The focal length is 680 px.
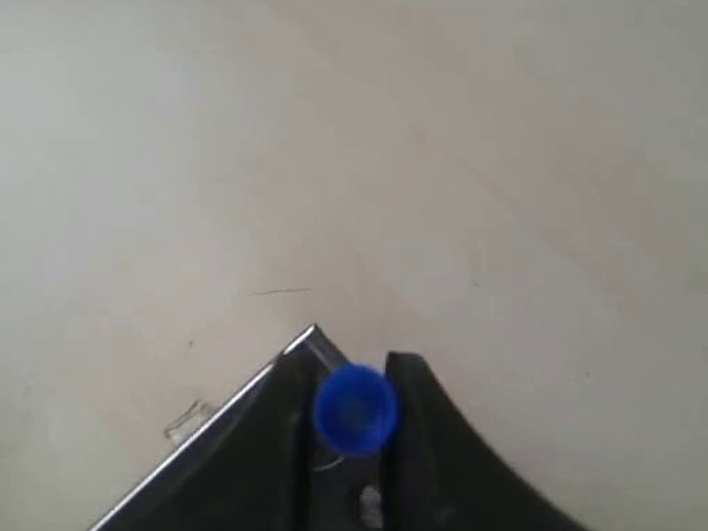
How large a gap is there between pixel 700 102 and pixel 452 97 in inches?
4.24

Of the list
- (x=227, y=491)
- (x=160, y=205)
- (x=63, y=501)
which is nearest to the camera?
(x=227, y=491)

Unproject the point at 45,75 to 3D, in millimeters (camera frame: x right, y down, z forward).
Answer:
(-125, -77, 275)

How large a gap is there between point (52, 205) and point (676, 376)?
0.25m

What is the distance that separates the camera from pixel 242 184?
272 mm

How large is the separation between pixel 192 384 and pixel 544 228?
15.0 cm

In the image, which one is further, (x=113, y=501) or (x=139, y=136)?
(x=139, y=136)

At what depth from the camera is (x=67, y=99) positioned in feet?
0.90

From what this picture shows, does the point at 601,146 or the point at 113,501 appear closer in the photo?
the point at 113,501

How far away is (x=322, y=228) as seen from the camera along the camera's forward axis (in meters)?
0.27

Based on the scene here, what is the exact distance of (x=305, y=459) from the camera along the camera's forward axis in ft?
0.31

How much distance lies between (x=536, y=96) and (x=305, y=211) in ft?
0.36

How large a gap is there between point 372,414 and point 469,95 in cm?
21.2

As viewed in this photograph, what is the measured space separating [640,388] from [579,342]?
1.09 inches

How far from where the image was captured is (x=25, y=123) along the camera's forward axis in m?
0.27

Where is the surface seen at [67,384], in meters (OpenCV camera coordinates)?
(-0.104, 0.043, 0.253)

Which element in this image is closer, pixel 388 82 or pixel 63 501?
pixel 63 501

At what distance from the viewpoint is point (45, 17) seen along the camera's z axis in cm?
28.0

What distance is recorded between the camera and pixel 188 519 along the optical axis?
7.1cm

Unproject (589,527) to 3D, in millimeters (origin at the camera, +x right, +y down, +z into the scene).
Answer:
(84, 94, 255)

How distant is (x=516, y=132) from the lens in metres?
0.28

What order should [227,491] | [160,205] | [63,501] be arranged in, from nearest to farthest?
[227,491] → [63,501] → [160,205]

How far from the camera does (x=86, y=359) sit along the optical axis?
255 millimetres
